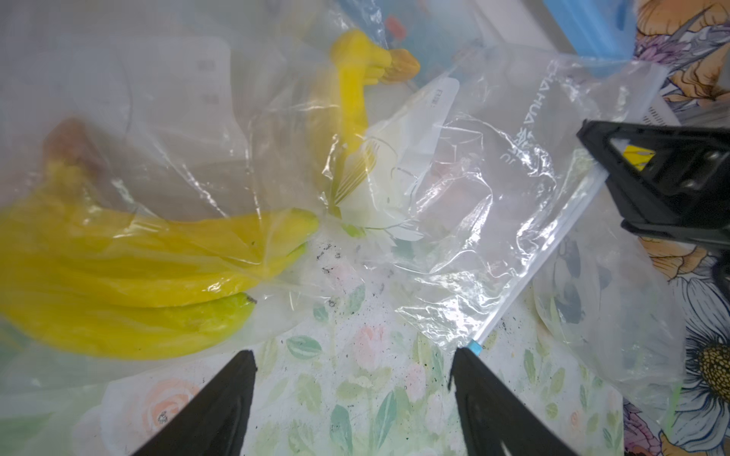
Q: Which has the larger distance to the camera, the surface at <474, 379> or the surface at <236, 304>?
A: The surface at <236, 304>.
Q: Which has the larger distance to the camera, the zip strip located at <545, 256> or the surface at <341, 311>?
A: The surface at <341, 311>.
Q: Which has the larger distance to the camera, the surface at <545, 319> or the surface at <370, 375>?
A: The surface at <545, 319>.
